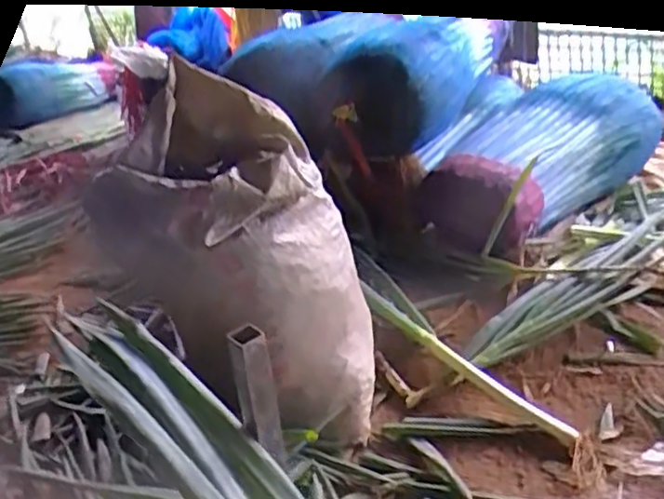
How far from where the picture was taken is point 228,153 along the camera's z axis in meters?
1.204

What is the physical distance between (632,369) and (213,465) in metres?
0.798

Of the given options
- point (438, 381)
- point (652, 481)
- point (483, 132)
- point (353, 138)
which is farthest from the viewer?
point (483, 132)

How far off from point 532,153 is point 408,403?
663mm

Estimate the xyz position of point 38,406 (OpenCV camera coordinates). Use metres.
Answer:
(-0.561, 0.300, 1.297)

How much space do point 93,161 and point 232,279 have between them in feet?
5.412

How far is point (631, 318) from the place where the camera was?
1258 mm

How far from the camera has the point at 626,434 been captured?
3.385ft

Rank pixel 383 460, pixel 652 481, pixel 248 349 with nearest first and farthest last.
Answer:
pixel 248 349 → pixel 652 481 → pixel 383 460

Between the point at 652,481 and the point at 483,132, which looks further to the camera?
the point at 483,132

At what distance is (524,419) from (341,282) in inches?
14.50

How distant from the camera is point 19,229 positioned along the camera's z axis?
6.893 ft

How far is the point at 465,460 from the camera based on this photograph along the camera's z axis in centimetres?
103.9

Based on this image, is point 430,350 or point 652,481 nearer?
point 652,481

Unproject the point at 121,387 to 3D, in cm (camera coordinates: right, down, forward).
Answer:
(-20.0, 13.1, 64.3)

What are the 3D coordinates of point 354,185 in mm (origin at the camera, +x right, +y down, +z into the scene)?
(57, -160, 1705)

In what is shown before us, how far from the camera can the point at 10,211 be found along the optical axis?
7.278ft

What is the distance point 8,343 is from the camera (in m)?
1.507

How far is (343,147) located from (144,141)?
0.683 m

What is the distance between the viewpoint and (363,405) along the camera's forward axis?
3.718 ft

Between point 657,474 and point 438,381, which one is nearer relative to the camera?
point 657,474

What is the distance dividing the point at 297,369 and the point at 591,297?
542 mm

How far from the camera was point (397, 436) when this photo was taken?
1116mm
